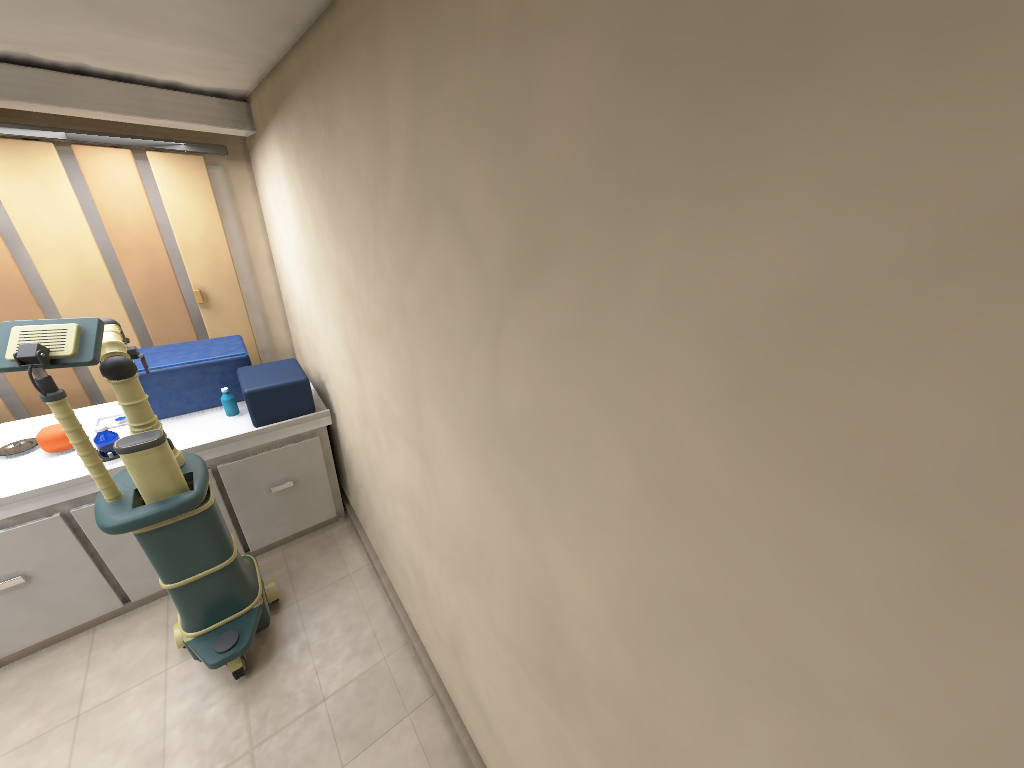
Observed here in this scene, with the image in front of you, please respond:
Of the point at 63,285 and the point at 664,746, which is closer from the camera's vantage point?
the point at 664,746

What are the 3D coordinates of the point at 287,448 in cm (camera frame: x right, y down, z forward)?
(-140.1, 40.3, 228.3)

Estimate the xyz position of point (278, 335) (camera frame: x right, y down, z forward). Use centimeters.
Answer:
(-194.7, -40.5, 305.1)

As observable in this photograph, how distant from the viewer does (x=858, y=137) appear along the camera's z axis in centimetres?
27.3

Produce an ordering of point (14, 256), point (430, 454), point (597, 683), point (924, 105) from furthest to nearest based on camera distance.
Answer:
point (14, 256) > point (430, 454) > point (597, 683) > point (924, 105)

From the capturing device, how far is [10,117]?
189.5cm

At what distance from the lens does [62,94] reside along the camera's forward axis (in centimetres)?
167.3

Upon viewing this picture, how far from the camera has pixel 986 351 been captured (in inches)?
9.88

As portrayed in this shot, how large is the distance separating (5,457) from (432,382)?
98.23 inches

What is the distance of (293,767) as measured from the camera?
1580 mm

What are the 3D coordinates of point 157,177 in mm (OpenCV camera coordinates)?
(-2132, -1242, 2201)

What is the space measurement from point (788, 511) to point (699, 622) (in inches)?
9.07

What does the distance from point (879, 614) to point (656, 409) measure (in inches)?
10.61

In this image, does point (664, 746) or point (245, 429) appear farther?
point (245, 429)

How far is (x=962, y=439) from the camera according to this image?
10.61 inches

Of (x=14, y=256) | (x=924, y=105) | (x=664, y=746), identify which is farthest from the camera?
(x=14, y=256)

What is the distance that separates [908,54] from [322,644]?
274.4cm

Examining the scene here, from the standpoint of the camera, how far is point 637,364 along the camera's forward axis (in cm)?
47.4

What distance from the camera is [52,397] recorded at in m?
1.242

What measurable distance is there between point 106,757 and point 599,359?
8.863 ft

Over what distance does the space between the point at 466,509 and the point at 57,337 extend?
5.070 ft

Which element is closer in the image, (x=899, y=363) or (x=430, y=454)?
(x=899, y=363)

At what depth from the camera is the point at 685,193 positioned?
0.377m
